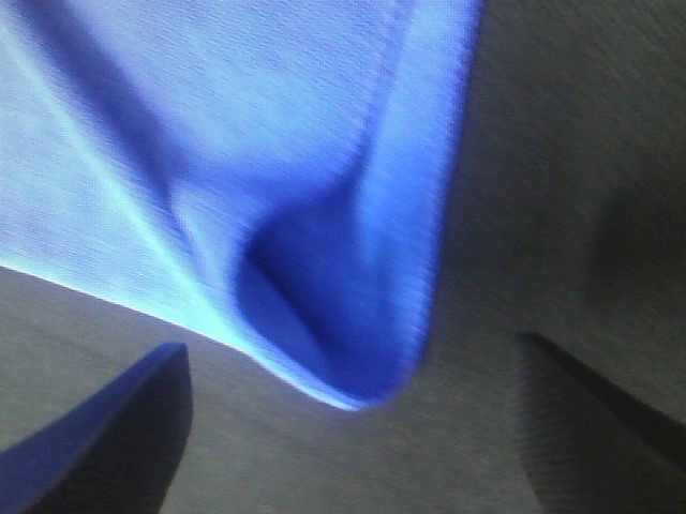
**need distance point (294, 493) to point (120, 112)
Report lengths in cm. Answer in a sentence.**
The distance of point (294, 493) from point (120, 112) is about 16.7 centimetres.

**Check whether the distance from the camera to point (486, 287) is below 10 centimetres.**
no

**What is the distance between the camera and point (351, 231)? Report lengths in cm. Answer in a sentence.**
Point (351, 231) appears at a camera distance of 18.2 centimetres.

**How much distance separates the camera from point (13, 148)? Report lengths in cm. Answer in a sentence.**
From the lens, point (13, 148) is about 23.5 centimetres away.

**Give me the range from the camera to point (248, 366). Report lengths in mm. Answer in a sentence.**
Point (248, 366) is at a depth of 215 millimetres.

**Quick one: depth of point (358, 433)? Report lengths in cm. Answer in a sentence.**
From the lens, point (358, 433) is about 20.0 centimetres away.

